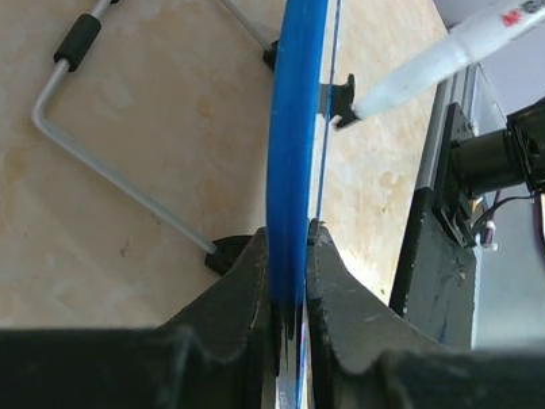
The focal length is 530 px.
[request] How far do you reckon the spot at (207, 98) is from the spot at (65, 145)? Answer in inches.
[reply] 3.7 inches.
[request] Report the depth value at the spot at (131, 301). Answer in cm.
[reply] 22.0 centimetres.
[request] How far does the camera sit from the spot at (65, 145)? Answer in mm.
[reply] 210 millimetres.
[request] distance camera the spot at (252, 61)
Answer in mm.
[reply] 327 millimetres.
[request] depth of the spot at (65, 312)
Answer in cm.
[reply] 19.6 centimetres.
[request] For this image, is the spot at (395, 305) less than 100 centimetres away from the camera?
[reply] Yes.
